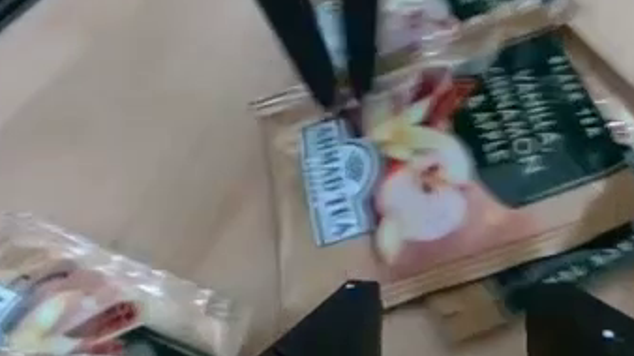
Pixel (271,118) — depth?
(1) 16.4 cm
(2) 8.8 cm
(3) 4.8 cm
1

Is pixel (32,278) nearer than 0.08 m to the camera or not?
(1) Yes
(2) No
2

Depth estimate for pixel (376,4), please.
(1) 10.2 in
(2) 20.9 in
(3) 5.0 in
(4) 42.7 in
3

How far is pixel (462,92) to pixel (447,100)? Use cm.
0.4 cm

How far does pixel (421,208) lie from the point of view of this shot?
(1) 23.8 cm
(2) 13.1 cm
2

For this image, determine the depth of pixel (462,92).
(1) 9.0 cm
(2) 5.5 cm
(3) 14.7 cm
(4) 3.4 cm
3

